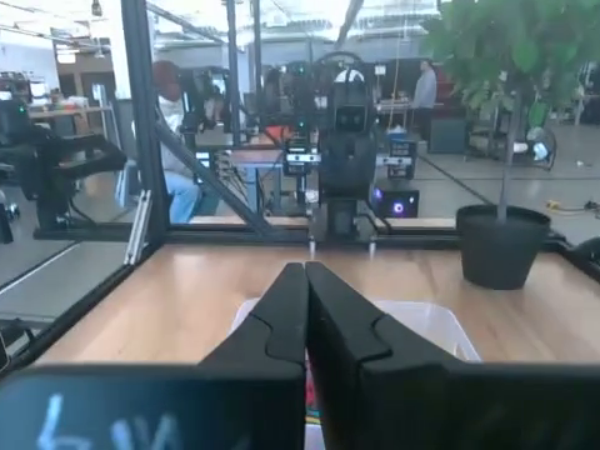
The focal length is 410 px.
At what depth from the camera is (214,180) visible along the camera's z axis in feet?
2.505

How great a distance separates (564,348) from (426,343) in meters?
0.497

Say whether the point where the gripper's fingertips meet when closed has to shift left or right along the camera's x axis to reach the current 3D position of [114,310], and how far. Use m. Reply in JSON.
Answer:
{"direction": "left", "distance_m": 0.256}

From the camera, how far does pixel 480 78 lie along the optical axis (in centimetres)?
56.7

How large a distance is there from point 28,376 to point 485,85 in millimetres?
644

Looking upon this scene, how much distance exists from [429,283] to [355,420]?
1.951ft

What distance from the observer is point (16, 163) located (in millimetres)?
654

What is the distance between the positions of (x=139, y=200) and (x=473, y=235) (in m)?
0.635

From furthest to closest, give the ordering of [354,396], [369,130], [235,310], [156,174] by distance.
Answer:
[156,174] > [369,130] > [235,310] > [354,396]

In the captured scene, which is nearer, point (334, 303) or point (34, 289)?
point (334, 303)

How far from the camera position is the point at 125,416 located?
0.034m

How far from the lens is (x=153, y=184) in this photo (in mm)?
772

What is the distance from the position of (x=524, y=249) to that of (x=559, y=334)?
0.382 feet

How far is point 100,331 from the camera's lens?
486mm

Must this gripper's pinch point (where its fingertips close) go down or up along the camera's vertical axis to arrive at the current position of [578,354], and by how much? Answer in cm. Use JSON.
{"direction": "down", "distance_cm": 12.0}

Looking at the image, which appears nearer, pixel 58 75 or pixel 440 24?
pixel 440 24

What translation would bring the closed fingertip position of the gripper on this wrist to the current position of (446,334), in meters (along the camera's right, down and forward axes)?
(0.130, 0.079, 0.266)

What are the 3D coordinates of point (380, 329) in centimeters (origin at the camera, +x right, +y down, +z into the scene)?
(1.4, 1.8, 7.1)

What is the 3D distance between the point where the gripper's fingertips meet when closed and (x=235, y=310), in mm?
452

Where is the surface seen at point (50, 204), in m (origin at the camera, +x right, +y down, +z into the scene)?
(-0.517, -0.043, 0.795)

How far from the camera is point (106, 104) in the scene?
3.918 metres

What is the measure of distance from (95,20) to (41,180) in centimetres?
391.9

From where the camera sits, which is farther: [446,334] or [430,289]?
[430,289]

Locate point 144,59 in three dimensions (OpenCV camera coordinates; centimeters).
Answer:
(-27.2, -29.0, 68.5)

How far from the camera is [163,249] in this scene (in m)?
0.766

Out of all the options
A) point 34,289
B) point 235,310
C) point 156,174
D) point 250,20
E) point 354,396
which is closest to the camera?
point 354,396

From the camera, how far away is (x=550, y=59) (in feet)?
1.718
